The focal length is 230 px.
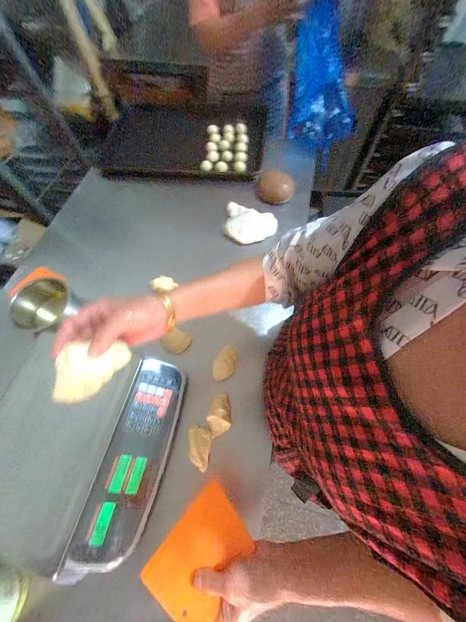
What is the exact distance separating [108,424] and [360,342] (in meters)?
0.440

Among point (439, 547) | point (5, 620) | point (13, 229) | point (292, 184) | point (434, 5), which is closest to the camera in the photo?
point (439, 547)

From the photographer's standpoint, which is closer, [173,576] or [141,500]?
[173,576]

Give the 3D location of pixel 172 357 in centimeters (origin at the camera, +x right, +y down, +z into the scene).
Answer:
(-15.1, 11.5, 57.5)

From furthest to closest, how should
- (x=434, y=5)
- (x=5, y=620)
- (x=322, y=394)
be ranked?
(x=5, y=620)
(x=434, y=5)
(x=322, y=394)

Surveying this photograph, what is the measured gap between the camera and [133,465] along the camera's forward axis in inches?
16.68

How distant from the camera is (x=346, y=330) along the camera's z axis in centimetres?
21.7

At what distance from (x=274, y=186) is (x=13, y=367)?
1.718 metres

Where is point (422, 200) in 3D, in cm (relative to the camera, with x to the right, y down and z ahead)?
(14.6, -8.6, 17.9)

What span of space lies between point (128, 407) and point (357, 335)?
416 millimetres

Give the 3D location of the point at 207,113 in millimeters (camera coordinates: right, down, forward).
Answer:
(-82, -630, 740)

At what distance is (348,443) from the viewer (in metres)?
0.208

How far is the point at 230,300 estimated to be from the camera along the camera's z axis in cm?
34.7

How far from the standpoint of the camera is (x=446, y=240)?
166 millimetres

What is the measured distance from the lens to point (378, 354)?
0.195 meters

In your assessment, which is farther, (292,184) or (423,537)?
(292,184)

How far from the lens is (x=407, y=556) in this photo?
0.167 m

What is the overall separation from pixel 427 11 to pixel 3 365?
79.01 inches

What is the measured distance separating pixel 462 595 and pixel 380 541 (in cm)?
5.1

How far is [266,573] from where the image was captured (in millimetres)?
285

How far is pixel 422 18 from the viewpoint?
28.3cm

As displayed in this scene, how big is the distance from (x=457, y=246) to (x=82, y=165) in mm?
1878
